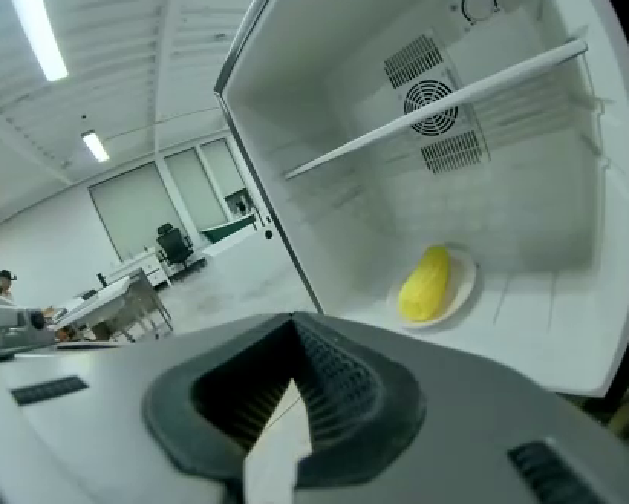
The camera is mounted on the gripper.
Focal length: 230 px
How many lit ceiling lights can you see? Two
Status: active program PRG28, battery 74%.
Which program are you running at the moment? I'm running program PRG28.
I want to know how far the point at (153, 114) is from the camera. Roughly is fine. about 274 centimetres
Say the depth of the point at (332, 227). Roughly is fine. about 40 centimetres
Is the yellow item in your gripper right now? No, it isn't
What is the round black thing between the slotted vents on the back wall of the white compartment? It is a fan.
